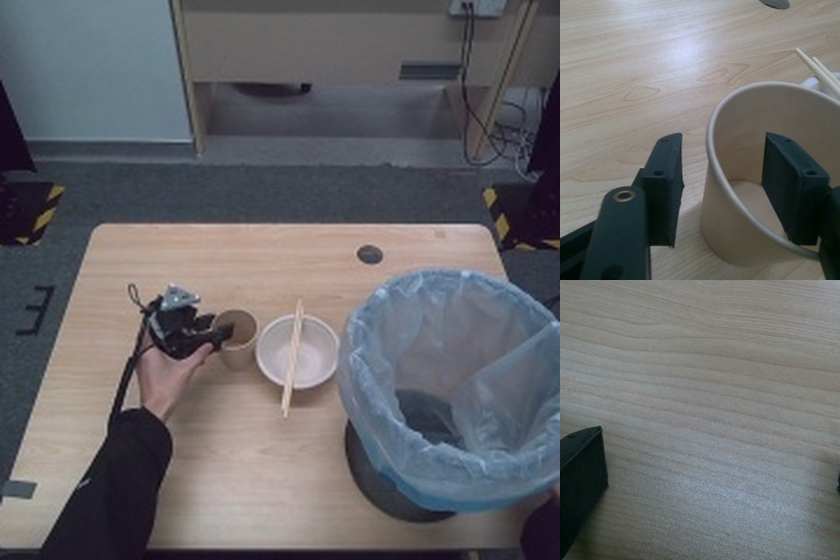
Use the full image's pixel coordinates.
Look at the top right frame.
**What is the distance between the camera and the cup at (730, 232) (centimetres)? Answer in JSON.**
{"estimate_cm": 9.9}

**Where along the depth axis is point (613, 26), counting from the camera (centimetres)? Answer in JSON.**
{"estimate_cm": 25.7}

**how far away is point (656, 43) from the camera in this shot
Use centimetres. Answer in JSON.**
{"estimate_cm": 25.2}

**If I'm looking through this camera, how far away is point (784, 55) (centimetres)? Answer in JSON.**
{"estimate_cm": 28.1}

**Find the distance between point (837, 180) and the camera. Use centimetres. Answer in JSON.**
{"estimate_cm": 10.7}

